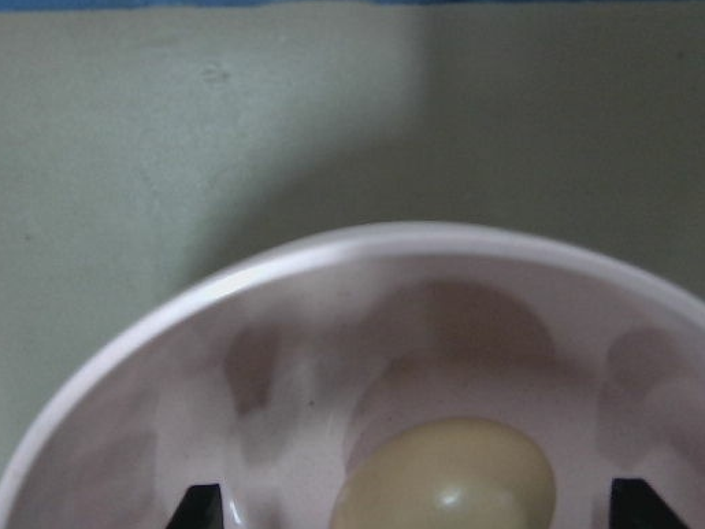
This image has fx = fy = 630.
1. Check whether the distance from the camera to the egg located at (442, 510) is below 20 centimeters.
Yes.
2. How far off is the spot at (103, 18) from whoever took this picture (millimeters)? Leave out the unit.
146
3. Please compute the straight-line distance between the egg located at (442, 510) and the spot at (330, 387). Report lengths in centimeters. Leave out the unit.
4.3
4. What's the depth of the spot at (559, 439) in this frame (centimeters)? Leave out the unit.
16.9
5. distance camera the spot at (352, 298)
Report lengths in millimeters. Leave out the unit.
156
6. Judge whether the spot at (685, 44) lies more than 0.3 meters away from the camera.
No.
